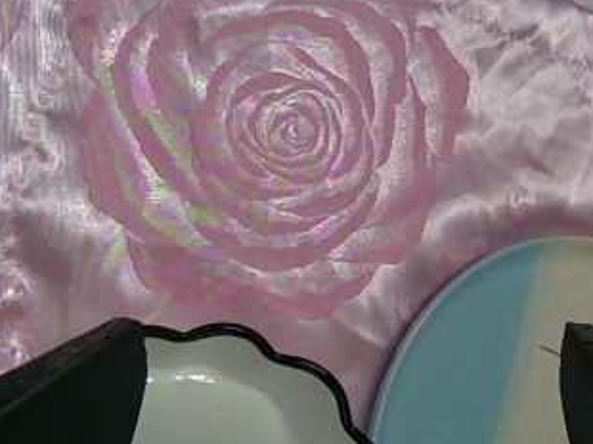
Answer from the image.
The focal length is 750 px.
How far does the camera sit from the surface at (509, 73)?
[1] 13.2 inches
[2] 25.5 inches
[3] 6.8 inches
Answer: [1]
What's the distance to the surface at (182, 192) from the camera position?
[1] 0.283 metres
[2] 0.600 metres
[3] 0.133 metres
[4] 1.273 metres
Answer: [1]
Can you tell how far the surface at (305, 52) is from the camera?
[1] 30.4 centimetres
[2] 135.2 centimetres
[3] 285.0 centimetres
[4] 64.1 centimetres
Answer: [1]
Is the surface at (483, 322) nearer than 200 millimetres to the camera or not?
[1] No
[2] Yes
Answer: [1]
